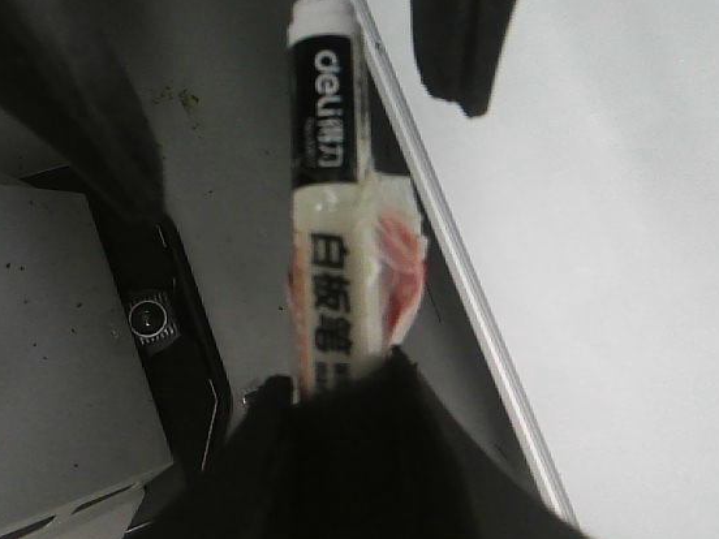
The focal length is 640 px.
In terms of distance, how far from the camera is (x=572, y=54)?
337 mm

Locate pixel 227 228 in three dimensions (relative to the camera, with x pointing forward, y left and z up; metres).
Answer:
(1.064, 0.221, 0.069)

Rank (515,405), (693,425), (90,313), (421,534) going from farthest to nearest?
(90,313) > (515,405) > (693,425) > (421,534)

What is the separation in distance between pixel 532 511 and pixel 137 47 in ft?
3.777

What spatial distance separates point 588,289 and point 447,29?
0.277m

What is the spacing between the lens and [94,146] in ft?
0.351

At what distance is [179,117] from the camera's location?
3.514 ft

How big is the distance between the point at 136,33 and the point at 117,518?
2.522 ft

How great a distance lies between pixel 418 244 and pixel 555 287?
0.857 feet

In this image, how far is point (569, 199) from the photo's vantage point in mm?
357

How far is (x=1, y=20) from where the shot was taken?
3.37 inches

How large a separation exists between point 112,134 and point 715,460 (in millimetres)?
340

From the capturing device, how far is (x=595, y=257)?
0.355 m

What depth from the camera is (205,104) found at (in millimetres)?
1079

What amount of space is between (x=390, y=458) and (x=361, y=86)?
2.93 inches

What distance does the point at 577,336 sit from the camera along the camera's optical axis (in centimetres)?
37.4

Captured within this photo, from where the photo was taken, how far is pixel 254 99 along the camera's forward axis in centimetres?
108.9

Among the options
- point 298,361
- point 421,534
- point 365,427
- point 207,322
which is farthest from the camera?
point 207,322

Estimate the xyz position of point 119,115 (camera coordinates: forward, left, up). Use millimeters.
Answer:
(106, 41, 26)

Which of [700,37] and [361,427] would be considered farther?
[700,37]

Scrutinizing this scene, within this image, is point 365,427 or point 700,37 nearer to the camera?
point 365,427

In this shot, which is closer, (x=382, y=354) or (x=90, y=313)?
(x=382, y=354)

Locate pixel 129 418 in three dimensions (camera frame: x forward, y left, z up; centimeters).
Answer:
(75.4, 27.0, -17.5)
